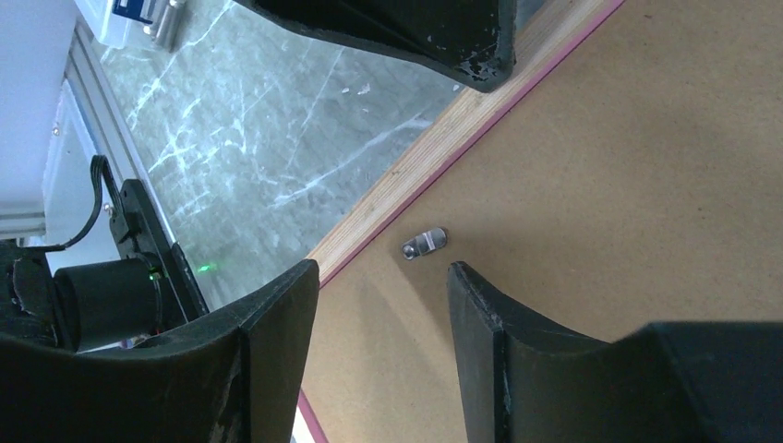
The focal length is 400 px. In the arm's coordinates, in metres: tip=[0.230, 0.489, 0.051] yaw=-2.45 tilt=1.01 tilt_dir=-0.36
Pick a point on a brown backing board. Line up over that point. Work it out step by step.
Brown backing board: at (608, 205)
Going straight down, the gripper lands at: (419, 262)
Error right in the image ≈ 0.071 m
Error up in the image ≈ 0.024 m
Image right, in the arm's axes = (cos(yaw), sin(yaw)) = (cos(-2.45), sin(-2.45)) = (-0.770, -0.638)
Image up, in the arm's axes = (-sin(yaw), cos(yaw)) = (0.638, -0.770)
Move = error right * image right + error up * image up = 0.071 * (-0.770, -0.638) + 0.024 * (0.638, -0.770) = (-0.039, -0.064) m
Goal = tip + move = (0.230, 0.489) + (-0.039, -0.064) = (0.191, 0.425) m
Distance to move = sqrt((-0.039)^2 + (-0.064)^2) = 0.075 m
Lined up already (within 0.02 m)? 0.075 >= 0.02, so no
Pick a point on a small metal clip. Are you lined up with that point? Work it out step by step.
Small metal clip: at (427, 242)
Going straight down, the gripper lands at: (419, 262)
Error right in the image ≈ 0.006 m
Error up in the image ≈ 0.009 m
Image right, in the arm's axes = (cos(yaw), sin(yaw)) = (cos(-2.45), sin(-2.45)) = (-0.770, -0.638)
Image up, in the arm's axes = (-sin(yaw), cos(yaw)) = (0.638, -0.770)
Move = error right * image right + error up * image up = 0.006 * (-0.770, -0.638) + 0.009 * (0.638, -0.770) = (0.001, -0.011) m
Goal = tip + move = (0.230, 0.489) + (0.001, -0.011) = (0.231, 0.478) m
Distance to move = sqrt(0.001^2 + (-0.011)^2) = 0.011 m
Lined up (within 0.02 m)? 0.011 < 0.02, so yes
